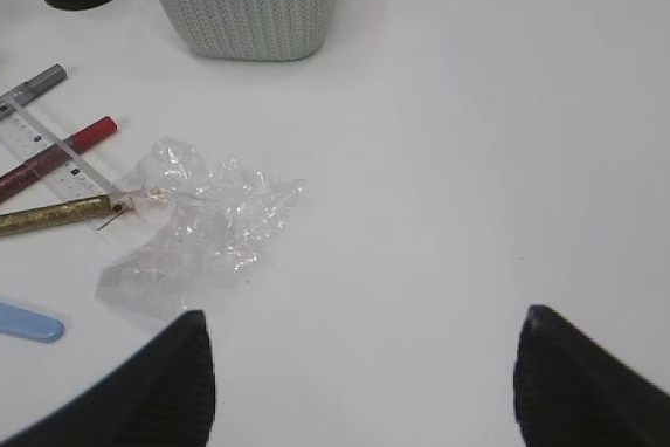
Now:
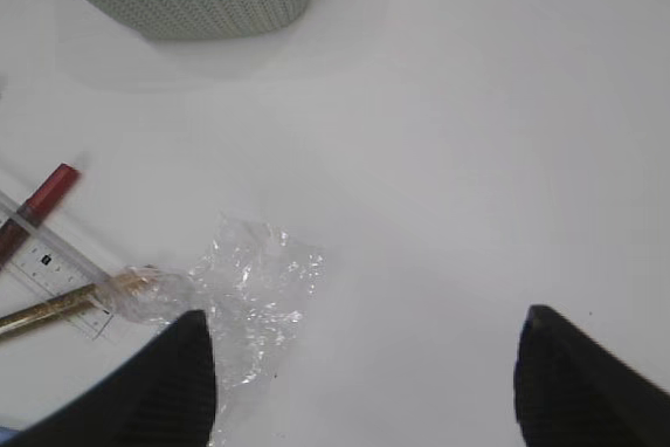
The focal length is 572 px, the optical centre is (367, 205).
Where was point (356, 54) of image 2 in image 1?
[351, 79]
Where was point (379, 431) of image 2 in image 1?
[332, 329]
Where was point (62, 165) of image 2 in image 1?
[106, 117]
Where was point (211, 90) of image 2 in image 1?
[236, 89]
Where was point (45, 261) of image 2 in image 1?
[74, 172]
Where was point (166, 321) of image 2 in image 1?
[161, 232]
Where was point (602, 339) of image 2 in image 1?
[532, 276]
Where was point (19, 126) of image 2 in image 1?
[79, 96]
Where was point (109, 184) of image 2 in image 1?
[140, 137]
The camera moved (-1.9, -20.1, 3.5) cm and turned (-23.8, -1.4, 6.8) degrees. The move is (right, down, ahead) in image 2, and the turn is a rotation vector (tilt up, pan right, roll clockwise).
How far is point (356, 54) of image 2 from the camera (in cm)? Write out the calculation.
In image 1: (351, 79)
Lens distortion: small
With the camera's turn undone = (351, 79) rotated by (23.8, 1.4, -6.8) degrees = (329, -210)
Parallax in y = -210 − 54 = -264 px
Pixels from centre = -210 − 205 = -415 px
Depth = (focal length × move down − pixels from centre × move ahead) / parallax = (572 × (-20.1) − (-415) × 3.5) / (-264) = (-11497.2 − (-1452.5)) / (-264) = -10044.7 / (-264) = 38.0 cm
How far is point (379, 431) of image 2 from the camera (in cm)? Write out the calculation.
In image 1: (332, 329)
Lens distortion: small
With the camera's turn undone = (332, 329) rotated by (23.8, 1.4, -6.8) degrees = (347, 91)
Parallax in y = 91 − 431 = -340 px
Pixels from centre = 91 − 205 = -114 px
Depth = (focal length × move down − pixels from centre × move ahead) / parallax = (572 × (-20.1) − (-114) × 3.5) / (-340) = (-11497.2 − (-399)) / (-340) = -11098.2 / (-340) = 32.6 cm
